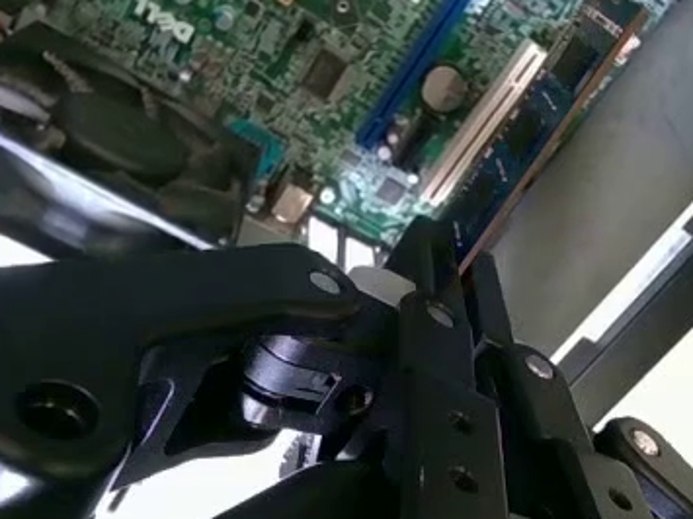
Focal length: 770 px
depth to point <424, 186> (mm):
371
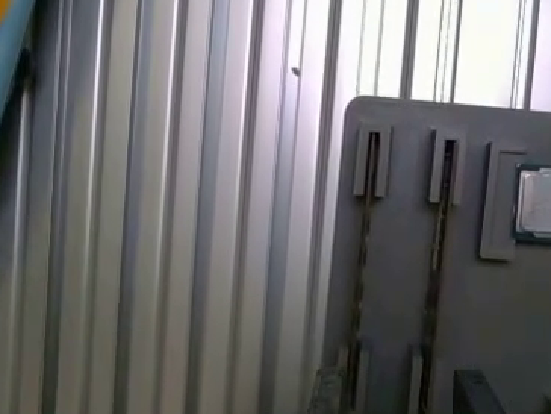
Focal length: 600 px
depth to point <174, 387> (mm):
330
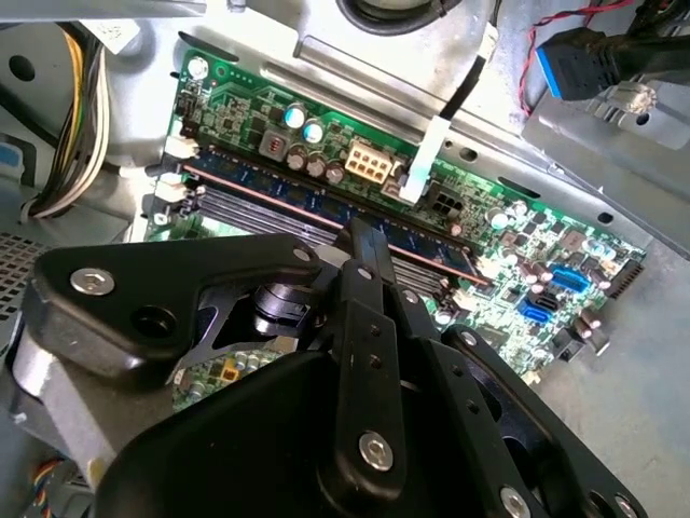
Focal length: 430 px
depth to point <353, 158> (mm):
181
